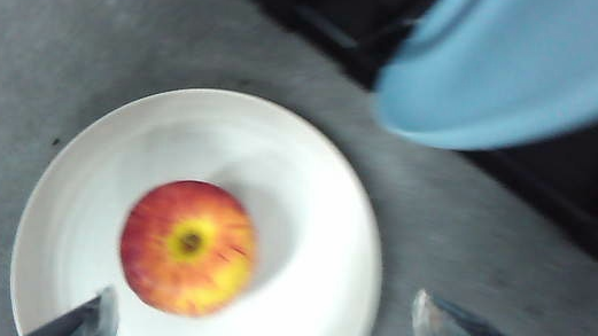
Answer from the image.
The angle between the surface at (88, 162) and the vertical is 50°.
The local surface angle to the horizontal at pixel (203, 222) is 4°.
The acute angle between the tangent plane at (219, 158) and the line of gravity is 84°.
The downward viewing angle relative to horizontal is 77°.
